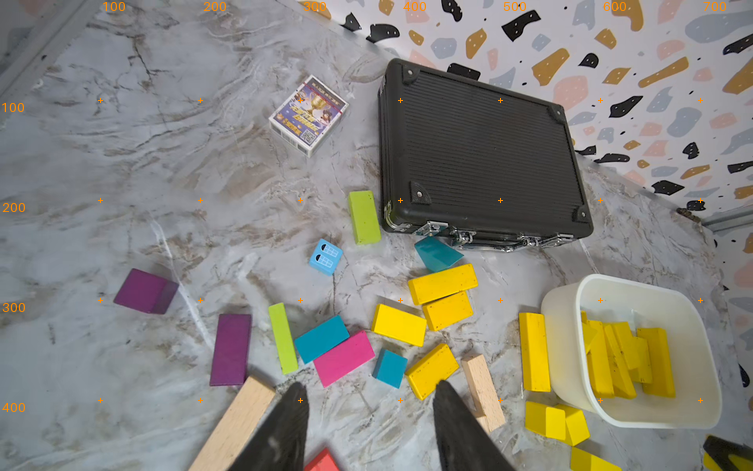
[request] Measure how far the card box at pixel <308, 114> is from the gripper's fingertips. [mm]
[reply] approximately 319 mm
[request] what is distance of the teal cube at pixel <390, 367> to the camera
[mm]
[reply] approximately 285 mm
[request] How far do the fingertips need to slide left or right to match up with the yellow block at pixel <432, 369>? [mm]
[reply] 68 mm right
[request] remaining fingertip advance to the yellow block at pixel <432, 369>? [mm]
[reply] approximately 144 mm
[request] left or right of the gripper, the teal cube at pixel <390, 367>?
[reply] right
